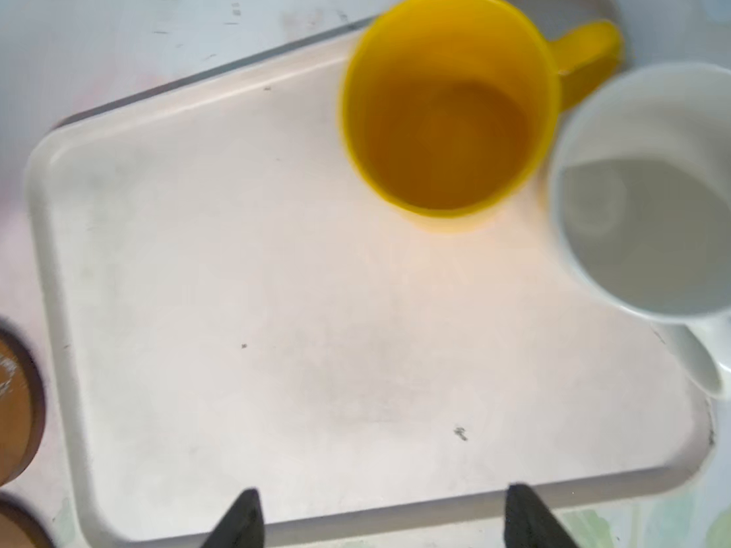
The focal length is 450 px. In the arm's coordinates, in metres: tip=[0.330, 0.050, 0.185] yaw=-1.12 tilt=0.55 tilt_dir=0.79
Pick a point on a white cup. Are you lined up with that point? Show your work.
White cup: at (708, 142)
Spot straight below the gripper: (432, 362)
Offset right in the image ≈ 0.114 m
Offset up in the image ≈ 0.095 m
Image right, in the arm's axes = (cos(yaw), sin(yaw)) = (cos(-1.12), sin(-1.12)) = (0.436, -0.900)
Image up, in the arm's axes = (-sin(yaw), cos(yaw)) = (0.900, 0.436)
Move = offset right × image right + offset up × image up = 0.114 × (0.436, -0.900) + 0.095 × (0.900, 0.436) = (0.135, -0.061) m
Goal = tip + move = (0.330, 0.050) + (0.135, -0.061) = (0.465, -0.011) m
Length of the move = √(0.135² + (-0.061)²) = 0.148 m
Lined up (within 0.02 m)? 0.148 ≥ 0.02, so no
